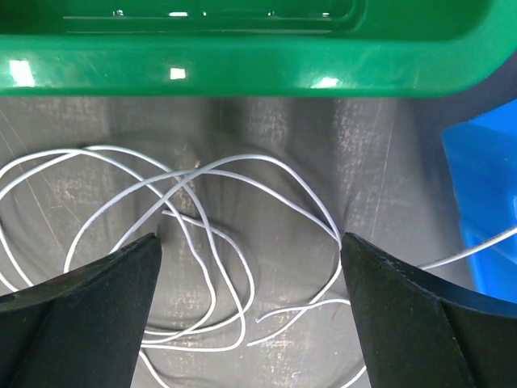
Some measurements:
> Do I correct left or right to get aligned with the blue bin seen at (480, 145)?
Right
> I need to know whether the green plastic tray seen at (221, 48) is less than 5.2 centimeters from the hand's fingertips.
Nope
